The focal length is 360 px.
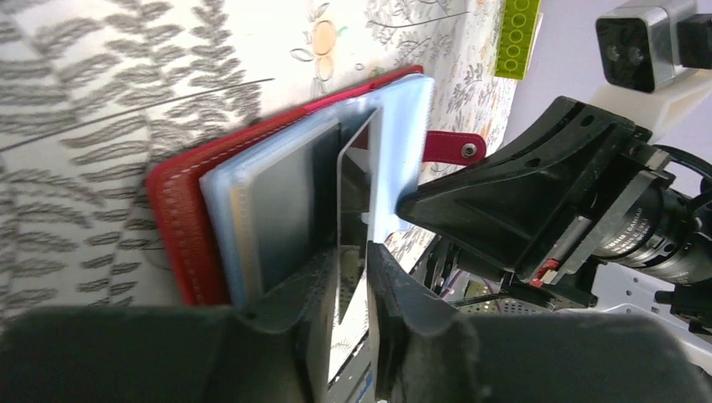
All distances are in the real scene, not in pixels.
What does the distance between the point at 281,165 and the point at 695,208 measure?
247mm

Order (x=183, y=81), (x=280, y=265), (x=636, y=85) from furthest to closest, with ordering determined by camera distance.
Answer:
(x=636, y=85), (x=280, y=265), (x=183, y=81)

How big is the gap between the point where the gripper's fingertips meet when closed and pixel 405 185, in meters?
0.074

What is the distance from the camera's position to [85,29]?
6.3cm

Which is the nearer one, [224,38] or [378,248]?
[224,38]

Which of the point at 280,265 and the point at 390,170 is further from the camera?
the point at 390,170

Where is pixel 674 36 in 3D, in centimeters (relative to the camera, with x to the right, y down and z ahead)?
(15.7, -8.3, 17.7)

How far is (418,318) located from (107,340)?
0.055 metres

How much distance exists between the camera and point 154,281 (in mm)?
90

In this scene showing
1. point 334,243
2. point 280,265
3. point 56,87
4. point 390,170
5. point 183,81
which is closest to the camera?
point 56,87

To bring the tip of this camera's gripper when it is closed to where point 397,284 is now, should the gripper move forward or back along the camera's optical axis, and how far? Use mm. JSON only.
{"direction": "back", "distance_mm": 53}

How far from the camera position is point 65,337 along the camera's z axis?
0.031m

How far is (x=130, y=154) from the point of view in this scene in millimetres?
76

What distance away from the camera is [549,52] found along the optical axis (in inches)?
23.45

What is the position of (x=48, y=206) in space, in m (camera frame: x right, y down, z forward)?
(-0.057, 0.000, 0.066)

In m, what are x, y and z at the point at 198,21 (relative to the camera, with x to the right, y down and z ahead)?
(-0.036, -0.042, 0.081)

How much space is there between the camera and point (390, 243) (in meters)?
0.251

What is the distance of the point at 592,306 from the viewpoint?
36.6 centimetres

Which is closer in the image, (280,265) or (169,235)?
(169,235)

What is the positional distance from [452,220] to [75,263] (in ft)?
0.603

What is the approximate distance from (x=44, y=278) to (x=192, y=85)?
0.163ft

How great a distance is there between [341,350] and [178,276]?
0.518ft

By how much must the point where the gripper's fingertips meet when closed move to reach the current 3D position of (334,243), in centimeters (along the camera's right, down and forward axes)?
(-0.7, -0.3, 0.1)

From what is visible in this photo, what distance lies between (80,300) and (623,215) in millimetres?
228

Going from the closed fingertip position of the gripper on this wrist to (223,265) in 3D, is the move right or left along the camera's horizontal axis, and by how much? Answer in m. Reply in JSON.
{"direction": "left", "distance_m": 0.035}

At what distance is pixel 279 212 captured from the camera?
0.108m

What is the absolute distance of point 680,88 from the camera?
18.9 cm
